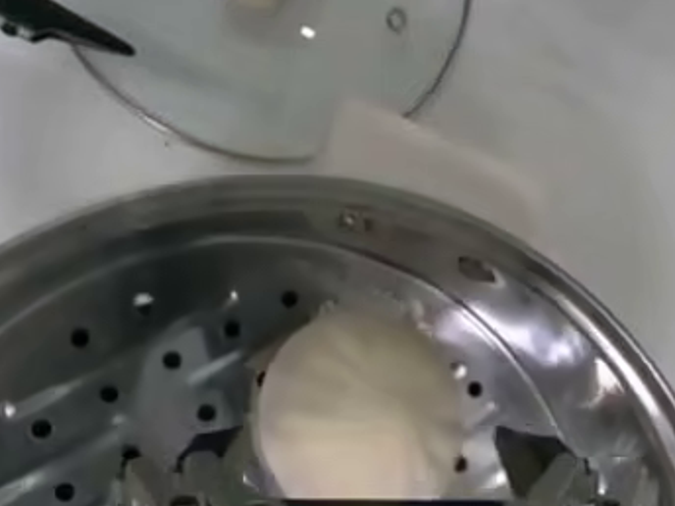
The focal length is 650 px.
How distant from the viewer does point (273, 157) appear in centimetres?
41.2

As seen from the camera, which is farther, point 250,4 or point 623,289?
point 623,289

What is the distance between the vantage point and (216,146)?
15.85 inches

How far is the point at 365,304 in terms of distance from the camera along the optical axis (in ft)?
0.814

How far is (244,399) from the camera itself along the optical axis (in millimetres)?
240

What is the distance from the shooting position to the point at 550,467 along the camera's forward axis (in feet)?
0.577

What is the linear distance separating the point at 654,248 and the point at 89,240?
0.417 meters

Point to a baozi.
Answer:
(360, 403)

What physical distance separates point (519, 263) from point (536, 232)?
9.22 inches

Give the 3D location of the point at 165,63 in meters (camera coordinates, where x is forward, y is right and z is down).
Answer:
(0.403, -0.104, -0.114)

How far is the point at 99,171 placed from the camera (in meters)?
0.386

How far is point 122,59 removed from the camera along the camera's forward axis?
39.6 centimetres

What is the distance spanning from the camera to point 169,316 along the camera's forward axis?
8.87 inches

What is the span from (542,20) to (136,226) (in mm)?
384

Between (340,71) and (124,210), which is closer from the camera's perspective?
(124,210)

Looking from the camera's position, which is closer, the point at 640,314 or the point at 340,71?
the point at 340,71

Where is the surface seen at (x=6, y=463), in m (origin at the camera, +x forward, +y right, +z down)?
(0.212, -0.110, 0.070)

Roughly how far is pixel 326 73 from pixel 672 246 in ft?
0.945
